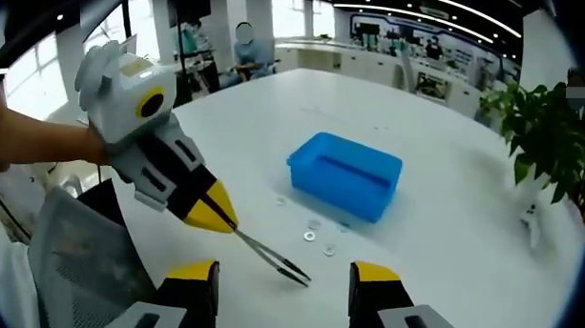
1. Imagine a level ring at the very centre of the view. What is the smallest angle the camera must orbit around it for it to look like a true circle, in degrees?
52 degrees
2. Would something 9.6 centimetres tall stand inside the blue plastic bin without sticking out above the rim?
No
